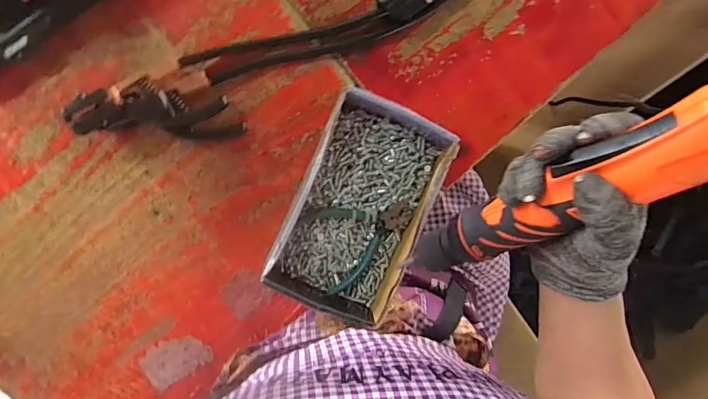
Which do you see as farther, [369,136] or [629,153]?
[369,136]

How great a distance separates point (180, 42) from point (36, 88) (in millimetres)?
137

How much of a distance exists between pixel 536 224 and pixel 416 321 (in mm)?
222

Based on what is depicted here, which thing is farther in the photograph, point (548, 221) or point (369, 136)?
point (369, 136)

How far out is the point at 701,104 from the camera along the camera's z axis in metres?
0.217

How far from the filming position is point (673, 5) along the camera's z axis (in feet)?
2.477

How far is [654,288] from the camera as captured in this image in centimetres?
94.4

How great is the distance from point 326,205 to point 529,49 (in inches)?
10.71

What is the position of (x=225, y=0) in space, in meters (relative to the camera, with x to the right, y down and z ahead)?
(-0.124, -0.190, 0.449)

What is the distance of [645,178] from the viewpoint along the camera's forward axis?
242mm

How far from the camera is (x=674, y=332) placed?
3.050ft

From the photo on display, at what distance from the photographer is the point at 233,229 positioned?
468 millimetres

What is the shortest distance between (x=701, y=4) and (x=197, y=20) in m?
0.770

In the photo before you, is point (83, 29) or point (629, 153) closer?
point (629, 153)

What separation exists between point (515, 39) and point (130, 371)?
520mm

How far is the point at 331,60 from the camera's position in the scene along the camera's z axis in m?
0.467

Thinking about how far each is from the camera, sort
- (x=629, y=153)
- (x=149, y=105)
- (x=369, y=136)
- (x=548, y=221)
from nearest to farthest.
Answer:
(x=629, y=153), (x=548, y=221), (x=149, y=105), (x=369, y=136)

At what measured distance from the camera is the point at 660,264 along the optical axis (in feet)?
3.067

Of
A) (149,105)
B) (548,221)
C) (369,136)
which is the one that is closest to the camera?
(548,221)

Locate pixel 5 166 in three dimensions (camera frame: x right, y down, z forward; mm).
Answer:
(-324, -31, 437)

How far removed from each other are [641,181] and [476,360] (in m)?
0.322

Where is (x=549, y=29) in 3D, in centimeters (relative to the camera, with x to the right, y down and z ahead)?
(20.7, -18.0, 48.8)

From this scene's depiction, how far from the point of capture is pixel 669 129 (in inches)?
8.88
